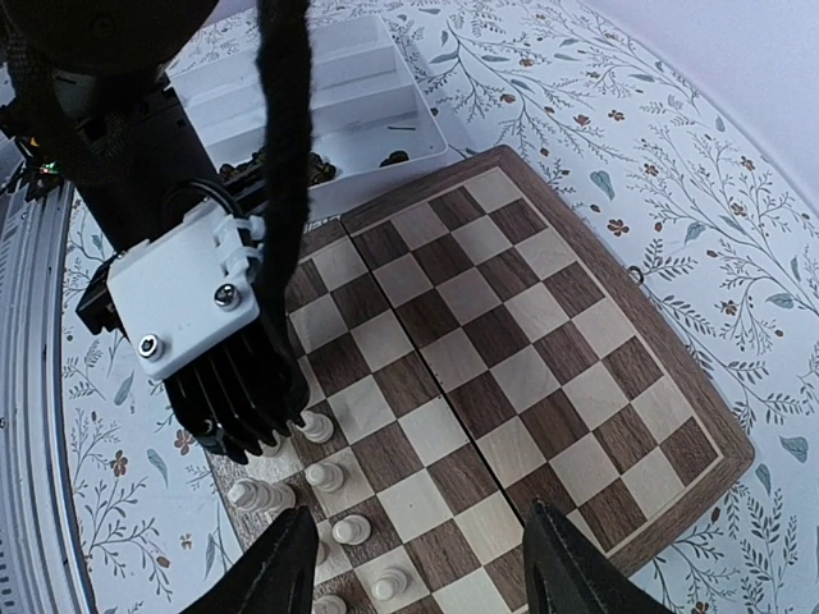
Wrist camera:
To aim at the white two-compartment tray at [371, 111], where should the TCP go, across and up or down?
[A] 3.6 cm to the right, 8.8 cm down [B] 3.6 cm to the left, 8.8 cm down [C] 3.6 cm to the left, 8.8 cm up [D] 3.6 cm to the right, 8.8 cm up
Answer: C
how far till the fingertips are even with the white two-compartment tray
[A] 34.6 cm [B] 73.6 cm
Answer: A
